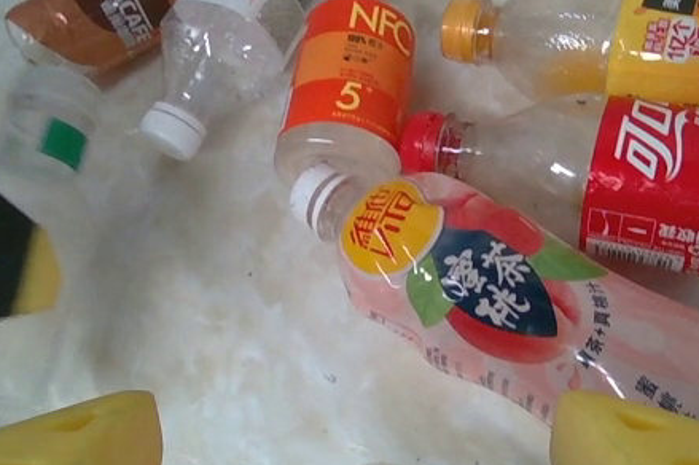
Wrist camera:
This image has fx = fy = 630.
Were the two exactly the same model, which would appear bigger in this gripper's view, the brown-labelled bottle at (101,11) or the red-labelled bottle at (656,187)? the red-labelled bottle
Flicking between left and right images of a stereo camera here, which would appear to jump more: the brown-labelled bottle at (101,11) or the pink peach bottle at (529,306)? the pink peach bottle
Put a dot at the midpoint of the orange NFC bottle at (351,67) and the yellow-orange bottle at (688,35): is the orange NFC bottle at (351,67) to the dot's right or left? left
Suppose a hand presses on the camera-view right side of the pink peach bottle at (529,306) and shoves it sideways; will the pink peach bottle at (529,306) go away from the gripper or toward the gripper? toward the gripper
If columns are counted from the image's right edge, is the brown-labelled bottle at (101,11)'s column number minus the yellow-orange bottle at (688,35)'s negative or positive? positive
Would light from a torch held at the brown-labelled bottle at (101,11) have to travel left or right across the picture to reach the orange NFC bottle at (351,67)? right
